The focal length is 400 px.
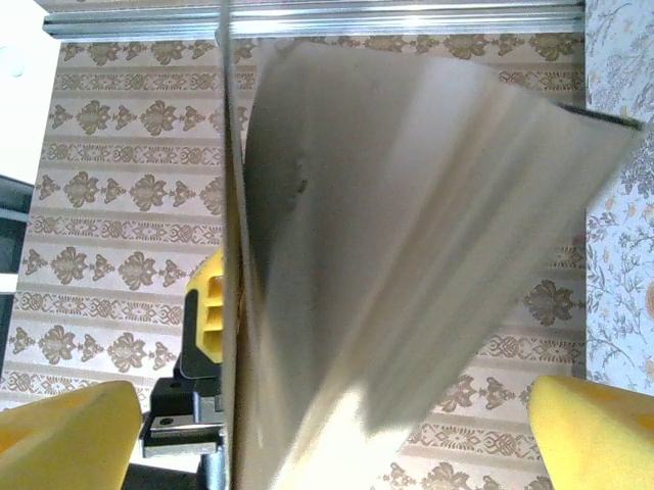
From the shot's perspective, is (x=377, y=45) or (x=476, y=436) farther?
(x=377, y=45)

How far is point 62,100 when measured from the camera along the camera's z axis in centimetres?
75.7

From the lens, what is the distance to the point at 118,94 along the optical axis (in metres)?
0.746

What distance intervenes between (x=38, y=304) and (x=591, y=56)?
38.35 inches

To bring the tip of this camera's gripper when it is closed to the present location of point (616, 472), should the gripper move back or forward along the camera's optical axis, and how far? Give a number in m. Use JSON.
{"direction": "back", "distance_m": 0.026}

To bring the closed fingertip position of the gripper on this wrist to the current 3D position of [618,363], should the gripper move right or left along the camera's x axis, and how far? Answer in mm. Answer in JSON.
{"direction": "right", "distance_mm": 317}

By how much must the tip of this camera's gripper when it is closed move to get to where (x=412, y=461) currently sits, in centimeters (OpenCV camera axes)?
(12.2, 29.1, 50.1)

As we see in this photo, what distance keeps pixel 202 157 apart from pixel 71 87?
1.031ft

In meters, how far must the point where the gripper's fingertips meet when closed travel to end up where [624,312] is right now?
0.466

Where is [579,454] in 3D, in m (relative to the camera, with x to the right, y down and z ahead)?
(0.048, 0.041, 0.076)

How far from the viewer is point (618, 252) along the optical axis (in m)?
0.447

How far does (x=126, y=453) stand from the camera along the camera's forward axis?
0.290ft

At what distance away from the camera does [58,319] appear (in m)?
0.705

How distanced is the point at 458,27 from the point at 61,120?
742 millimetres

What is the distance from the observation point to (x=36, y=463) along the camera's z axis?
0.206ft

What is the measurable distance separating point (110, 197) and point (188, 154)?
164 mm

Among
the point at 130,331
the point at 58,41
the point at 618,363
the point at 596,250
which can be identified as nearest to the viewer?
the point at 618,363

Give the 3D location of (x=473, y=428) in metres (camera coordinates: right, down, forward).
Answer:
(0.213, 0.273, 0.588)

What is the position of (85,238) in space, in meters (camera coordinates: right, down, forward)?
(-0.444, -0.012, 0.717)

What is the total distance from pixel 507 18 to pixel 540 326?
1.611 feet

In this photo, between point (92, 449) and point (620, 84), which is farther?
point (620, 84)

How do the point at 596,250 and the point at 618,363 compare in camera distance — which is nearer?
the point at 618,363

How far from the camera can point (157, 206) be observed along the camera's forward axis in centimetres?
70.7

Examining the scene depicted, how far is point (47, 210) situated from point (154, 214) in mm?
215

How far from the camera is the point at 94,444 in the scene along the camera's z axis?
0.077 metres

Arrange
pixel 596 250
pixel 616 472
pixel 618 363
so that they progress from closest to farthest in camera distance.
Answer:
pixel 616 472
pixel 618 363
pixel 596 250

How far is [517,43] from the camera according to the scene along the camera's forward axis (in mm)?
649
